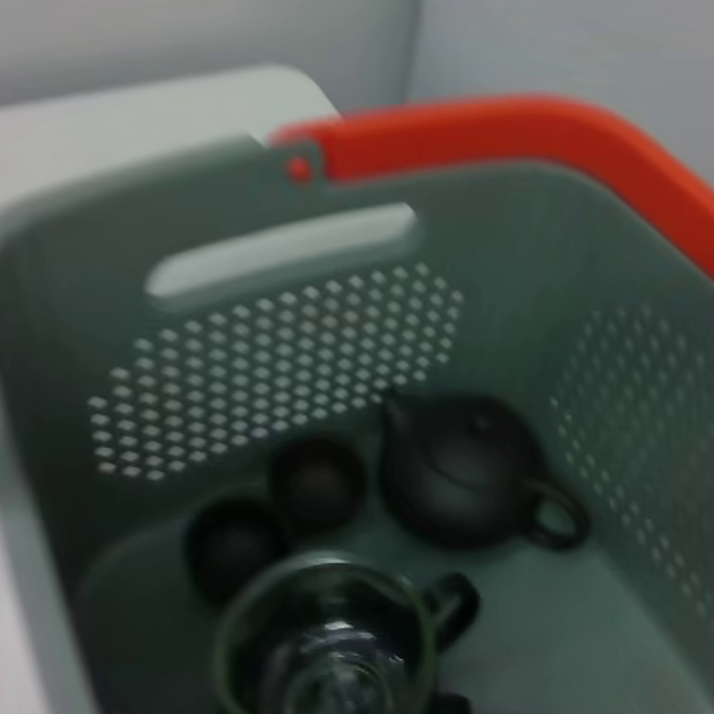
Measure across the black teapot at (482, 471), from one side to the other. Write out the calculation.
Real span ≈ 8.0 cm
Edges: (380, 468), (547, 474)
Apparent span = sqrt((547 - 380)^2 + (474 - 468)^2) = 167 px
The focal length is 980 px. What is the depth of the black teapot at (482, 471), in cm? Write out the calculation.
Distance = focal length * real span / apparent span = 980 * 8.0 / 167 = 46.9 cm
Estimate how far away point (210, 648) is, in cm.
43.1
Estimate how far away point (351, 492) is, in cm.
46.7
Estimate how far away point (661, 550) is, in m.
0.46
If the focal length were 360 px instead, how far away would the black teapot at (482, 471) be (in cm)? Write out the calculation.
Distance = focal length * real span / apparent span = 360 * 8.0 / 167 = 17.2 cm
